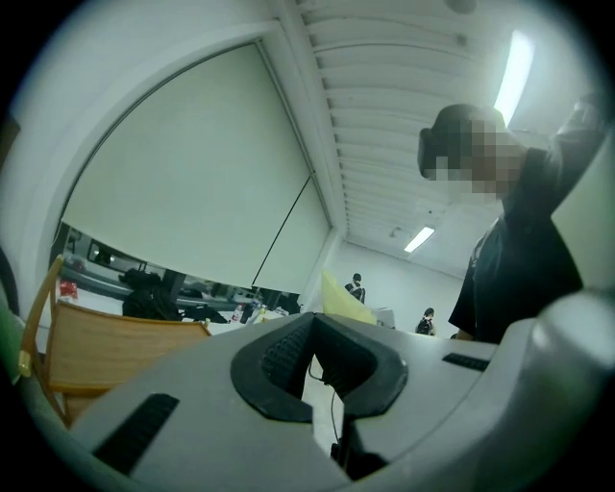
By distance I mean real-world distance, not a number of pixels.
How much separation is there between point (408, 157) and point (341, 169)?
3.354 ft

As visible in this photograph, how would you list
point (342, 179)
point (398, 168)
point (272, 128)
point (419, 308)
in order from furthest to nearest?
point (419, 308), point (342, 179), point (398, 168), point (272, 128)

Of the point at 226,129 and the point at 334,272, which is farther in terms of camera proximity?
the point at 334,272

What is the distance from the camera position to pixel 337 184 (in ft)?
7.608

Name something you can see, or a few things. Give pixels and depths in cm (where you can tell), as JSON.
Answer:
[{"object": "cloth", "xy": [345, 303], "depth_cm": 13.5}, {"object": "wooden chair", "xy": [107, 351]}]

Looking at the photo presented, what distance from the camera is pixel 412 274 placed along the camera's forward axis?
11.166ft

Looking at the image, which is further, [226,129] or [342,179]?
[342,179]

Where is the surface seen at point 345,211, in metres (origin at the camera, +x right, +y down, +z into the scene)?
(0.777, -0.710, 3.154)

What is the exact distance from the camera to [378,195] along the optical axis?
2306 mm

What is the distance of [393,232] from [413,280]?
1603 millimetres

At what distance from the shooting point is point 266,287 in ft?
6.118

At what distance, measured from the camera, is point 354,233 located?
3892 millimetres

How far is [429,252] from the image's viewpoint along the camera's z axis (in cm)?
293.1

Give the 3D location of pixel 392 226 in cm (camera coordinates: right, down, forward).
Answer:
(174.7, -37.0, 285.1)

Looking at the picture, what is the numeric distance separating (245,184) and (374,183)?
190.4cm

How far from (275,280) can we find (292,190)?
124.5 cm

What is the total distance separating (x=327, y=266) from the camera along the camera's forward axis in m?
3.472

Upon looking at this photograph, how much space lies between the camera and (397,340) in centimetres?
6.1
